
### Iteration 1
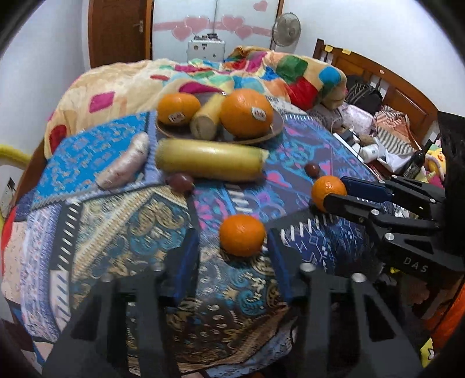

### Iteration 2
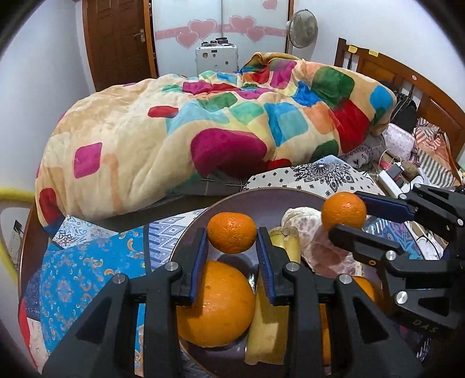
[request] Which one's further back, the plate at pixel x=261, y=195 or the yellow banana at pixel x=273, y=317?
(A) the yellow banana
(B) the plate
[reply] B
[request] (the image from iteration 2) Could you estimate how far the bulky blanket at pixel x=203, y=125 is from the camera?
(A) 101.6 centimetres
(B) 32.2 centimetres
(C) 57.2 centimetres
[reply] B
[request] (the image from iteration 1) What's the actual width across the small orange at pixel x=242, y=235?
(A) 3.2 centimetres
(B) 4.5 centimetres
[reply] A
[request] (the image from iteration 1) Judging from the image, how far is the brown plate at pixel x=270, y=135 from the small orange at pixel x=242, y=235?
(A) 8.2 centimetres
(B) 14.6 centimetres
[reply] B
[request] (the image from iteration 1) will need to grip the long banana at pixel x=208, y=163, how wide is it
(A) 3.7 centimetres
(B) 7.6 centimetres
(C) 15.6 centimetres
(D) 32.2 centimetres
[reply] A
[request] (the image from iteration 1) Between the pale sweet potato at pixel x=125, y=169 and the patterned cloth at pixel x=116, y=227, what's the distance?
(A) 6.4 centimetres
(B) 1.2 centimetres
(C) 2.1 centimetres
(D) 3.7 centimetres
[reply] A
